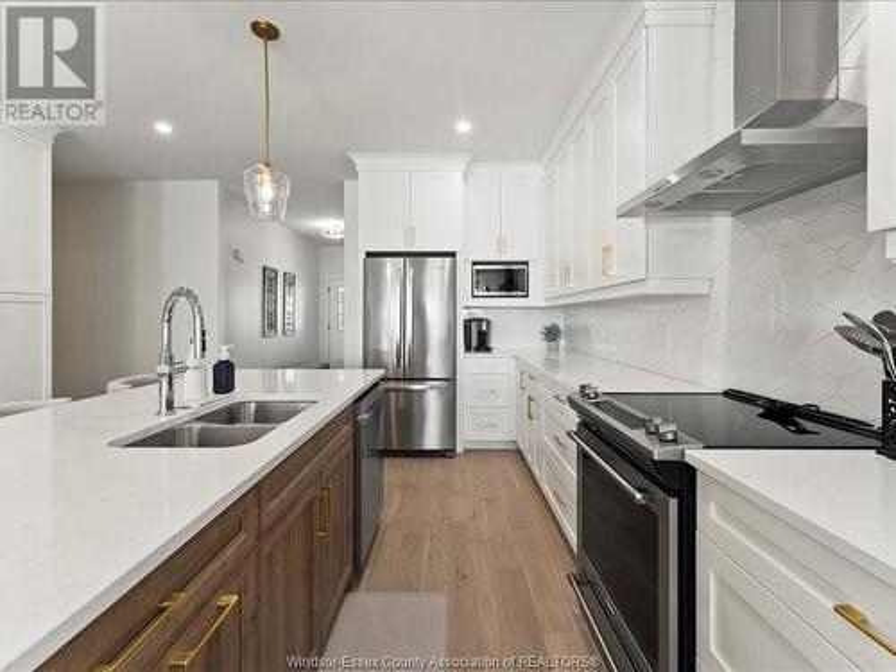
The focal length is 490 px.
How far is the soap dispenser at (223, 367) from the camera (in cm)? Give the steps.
Endpoints: (224, 345), (223, 395)
True span ≈ 20.2 cm
Span in the image = √((224 - 223)² + (395 - 345)²) = 50 px
Distance = focal length · true span / span in the image = 490 · 20.2 / 50 = 198.0 cm
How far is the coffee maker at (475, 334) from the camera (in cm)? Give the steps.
Endpoints: (477, 316), (477, 352)
True span ≈ 34.8 cm
Span in the image = 352 - 316 = 36 px
Distance = focal length · true span / span in the image = 490 · 34.8 / 36 = 473.7 cm
